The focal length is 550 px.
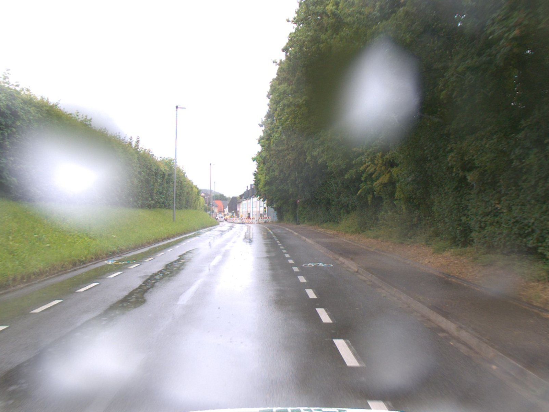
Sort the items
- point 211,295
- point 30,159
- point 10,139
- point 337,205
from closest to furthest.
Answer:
1. point 211,295
2. point 10,139
3. point 30,159
4. point 337,205

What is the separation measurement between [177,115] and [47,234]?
25.2 metres

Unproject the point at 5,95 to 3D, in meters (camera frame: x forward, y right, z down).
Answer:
(16.52, -8.03, -3.13)

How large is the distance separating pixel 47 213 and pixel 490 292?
1333 cm

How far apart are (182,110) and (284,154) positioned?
881cm

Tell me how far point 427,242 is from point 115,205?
20.0m

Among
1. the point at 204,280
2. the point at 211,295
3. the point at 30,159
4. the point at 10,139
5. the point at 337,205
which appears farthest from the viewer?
the point at 337,205

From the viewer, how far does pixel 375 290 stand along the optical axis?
1005cm

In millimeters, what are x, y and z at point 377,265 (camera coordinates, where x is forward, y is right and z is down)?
(13653, 2532, 1388)

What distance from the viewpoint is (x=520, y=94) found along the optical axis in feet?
41.1

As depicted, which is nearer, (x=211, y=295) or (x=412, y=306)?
(x=412, y=306)

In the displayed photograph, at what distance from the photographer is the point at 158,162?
1717 inches

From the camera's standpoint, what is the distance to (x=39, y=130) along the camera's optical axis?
1912cm

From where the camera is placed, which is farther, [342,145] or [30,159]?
[342,145]

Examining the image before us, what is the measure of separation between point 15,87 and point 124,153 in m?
14.3

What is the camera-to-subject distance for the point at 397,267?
43.4 ft

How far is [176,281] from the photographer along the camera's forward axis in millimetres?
11239

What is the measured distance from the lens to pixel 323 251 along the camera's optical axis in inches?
770

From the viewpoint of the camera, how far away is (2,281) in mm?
9978

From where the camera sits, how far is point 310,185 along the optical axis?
39682mm

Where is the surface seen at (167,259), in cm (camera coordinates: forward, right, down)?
(1623, -312, 149)

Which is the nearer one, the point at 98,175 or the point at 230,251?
the point at 230,251

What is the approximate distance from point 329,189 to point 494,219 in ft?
68.9
